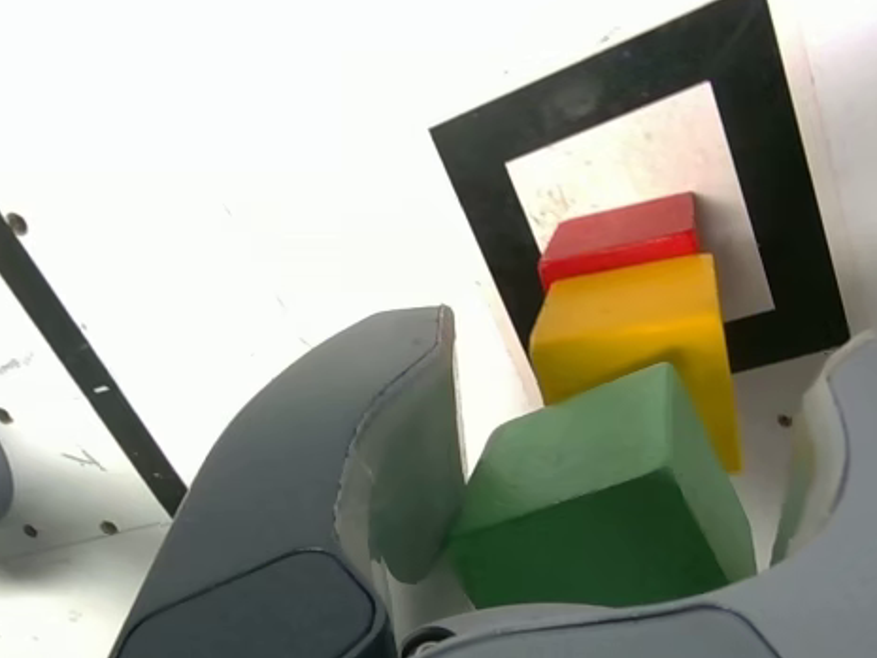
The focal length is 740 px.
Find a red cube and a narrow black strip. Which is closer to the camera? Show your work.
Red cube: pixel (621, 238), depth ~ 19.2 cm
Narrow black strip: pixel (66, 355), depth ~ 30.6 cm
Compare the depths: 19.2 < 30.6
Closer: red cube
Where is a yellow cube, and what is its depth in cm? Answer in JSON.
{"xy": [632, 325], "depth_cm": 15.6}
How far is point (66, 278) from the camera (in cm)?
28.6
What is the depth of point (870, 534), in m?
0.065
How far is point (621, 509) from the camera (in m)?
0.112
